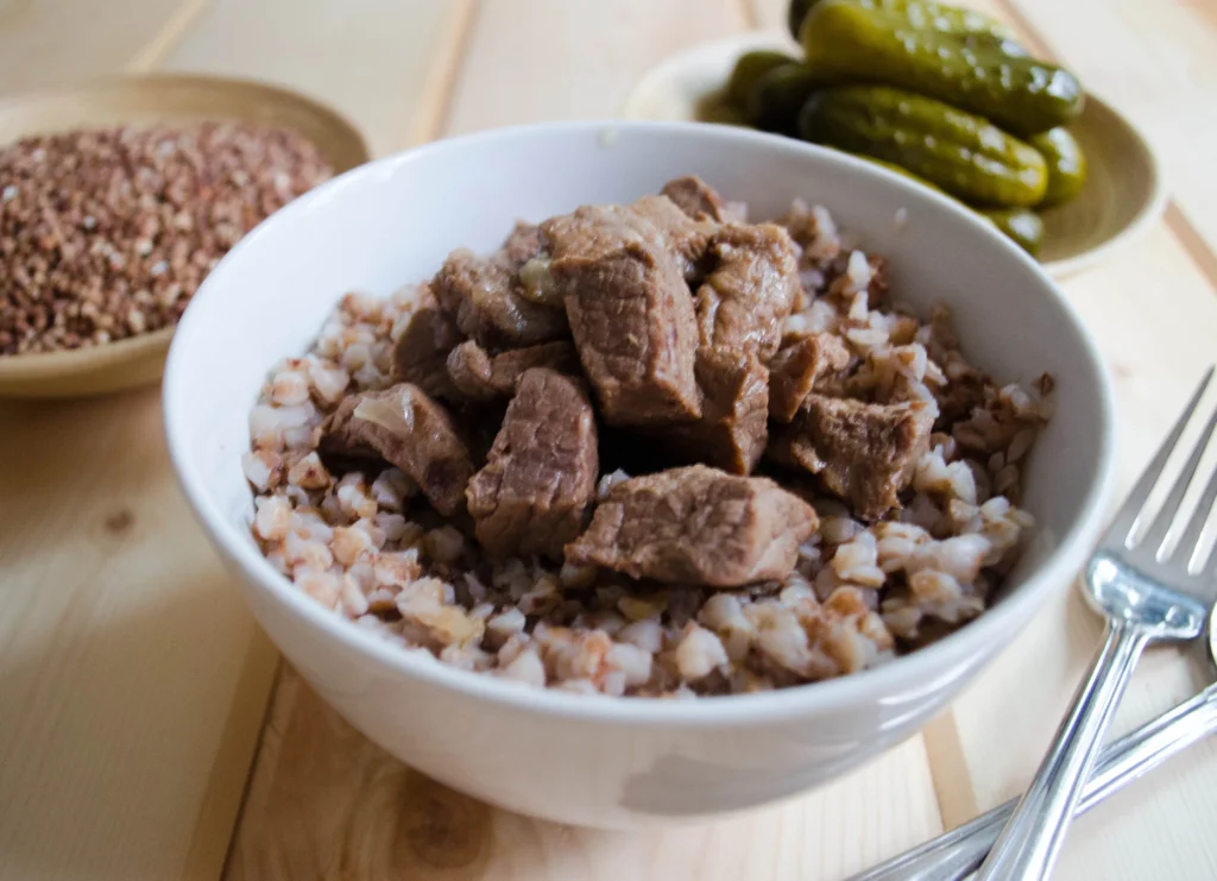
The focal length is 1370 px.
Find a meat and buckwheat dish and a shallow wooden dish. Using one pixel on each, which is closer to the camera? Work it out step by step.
Meat and buckwheat dish: pixel (647, 458), depth: about 24.2 cm
Shallow wooden dish: pixel (1065, 225), depth: about 38.9 cm
Compare the depths: 24.2 < 38.9
Closer to the camera: meat and buckwheat dish
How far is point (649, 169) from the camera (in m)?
0.284
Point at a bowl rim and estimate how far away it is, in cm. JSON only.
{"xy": [600, 705], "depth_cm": 17.3}
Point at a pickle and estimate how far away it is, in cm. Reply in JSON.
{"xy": [927, 142], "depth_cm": 36.8}
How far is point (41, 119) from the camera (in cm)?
40.3
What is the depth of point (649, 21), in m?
0.515
